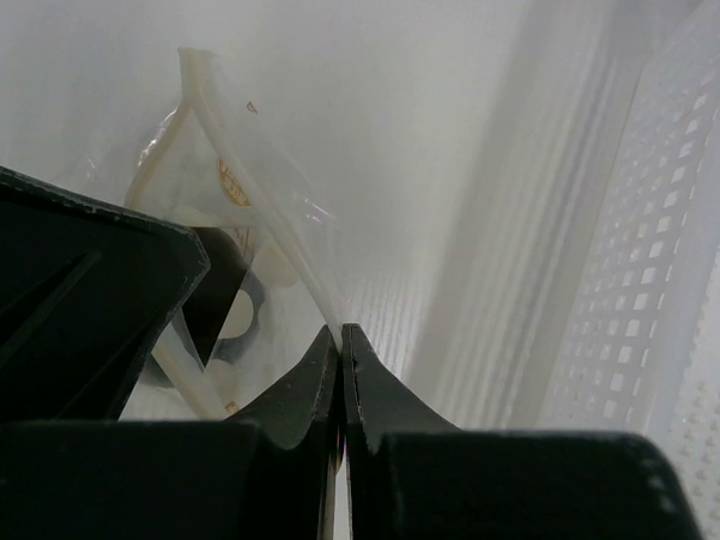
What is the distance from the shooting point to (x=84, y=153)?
201mm

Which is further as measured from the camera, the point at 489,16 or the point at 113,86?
the point at 489,16

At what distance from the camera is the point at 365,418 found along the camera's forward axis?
0.262 feet

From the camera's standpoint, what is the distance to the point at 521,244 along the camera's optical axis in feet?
0.817

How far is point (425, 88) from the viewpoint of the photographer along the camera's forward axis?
239 millimetres

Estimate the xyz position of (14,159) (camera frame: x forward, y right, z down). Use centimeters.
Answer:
(19.5, -14.6, -4.7)

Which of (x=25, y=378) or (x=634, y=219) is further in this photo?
(x=634, y=219)

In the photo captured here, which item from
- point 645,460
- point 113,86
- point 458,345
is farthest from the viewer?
point 458,345

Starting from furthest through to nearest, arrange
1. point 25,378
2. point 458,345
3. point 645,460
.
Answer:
point 458,345 > point 25,378 > point 645,460

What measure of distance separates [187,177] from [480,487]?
8.23 inches

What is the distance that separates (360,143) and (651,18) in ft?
0.633

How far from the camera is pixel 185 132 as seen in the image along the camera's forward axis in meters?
0.215

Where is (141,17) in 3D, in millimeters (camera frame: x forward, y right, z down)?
(208, -98, -114)

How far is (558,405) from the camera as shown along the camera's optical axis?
0.732 ft

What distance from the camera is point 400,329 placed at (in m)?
0.233

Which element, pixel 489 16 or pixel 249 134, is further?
pixel 489 16

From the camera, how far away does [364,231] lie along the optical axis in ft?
0.753

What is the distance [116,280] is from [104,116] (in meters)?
0.145

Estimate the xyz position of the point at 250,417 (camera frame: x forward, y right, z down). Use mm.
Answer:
(79, -18, 25)

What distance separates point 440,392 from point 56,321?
0.190 metres

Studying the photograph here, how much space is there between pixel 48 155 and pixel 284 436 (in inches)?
7.61

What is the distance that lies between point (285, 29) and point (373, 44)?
0.043 meters

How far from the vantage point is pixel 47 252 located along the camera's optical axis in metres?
0.080
